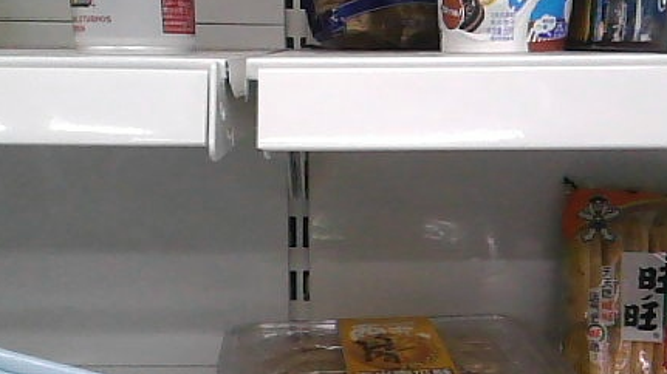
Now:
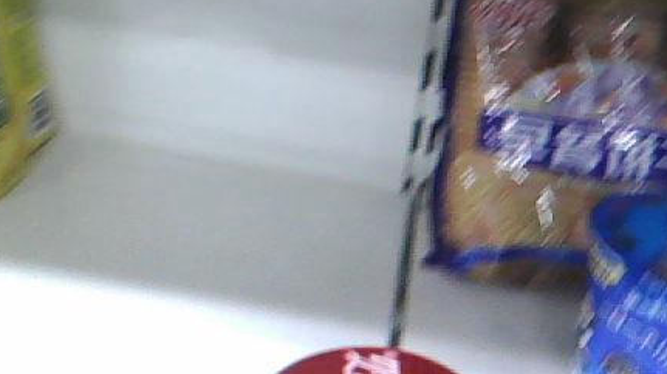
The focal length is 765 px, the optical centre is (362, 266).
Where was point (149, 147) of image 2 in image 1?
[40, 47]
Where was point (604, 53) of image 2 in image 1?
out of view
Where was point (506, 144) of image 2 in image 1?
out of view
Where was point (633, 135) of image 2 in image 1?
out of view
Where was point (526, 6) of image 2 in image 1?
out of view
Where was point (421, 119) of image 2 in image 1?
out of view
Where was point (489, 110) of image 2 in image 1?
out of view
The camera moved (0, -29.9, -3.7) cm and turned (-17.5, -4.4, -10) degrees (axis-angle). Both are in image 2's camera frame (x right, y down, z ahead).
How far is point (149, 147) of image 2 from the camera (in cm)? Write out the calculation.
Match in image 1: (40, 47)
Lens distortion: small
With the camera's turn undone = (40, 47) rotated by (17.5, 4.4, 10) degrees = (132, -286)
Disparity in y = -286 - 147 = -433 px
Pixels from centre = -286 - 266 = -552 px
Depth = (focal length * move down - pixels from centre * move ahead) / disparity = (765 * (-29.9) - (-552) * (-3.7)) / (-433) = (-22873.5 - 2042.4) / (-433) = -24915.9 / (-433) = 57.5 cm
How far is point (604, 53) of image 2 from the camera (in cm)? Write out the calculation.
Match in image 1: out of view, so can't triangulate
Estimated depth: about 41.7 cm
